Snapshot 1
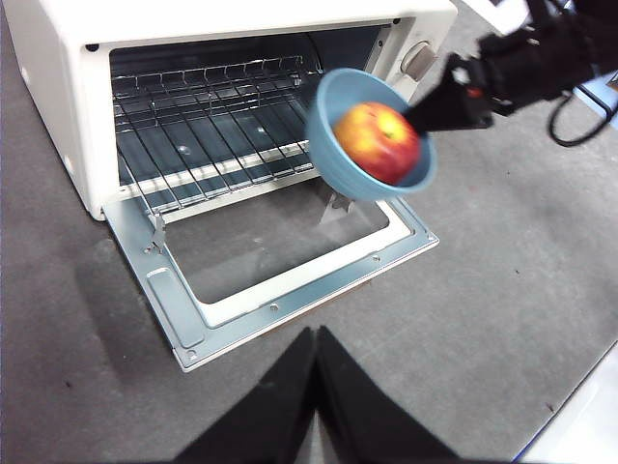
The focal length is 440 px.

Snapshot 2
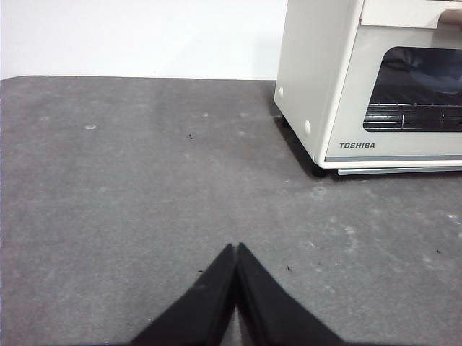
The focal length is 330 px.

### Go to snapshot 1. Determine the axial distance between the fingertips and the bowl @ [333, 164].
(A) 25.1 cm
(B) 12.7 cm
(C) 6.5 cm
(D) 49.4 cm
(A)

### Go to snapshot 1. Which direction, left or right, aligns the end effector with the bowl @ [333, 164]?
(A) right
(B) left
(A)

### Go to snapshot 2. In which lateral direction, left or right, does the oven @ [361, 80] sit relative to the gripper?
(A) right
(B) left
(A)

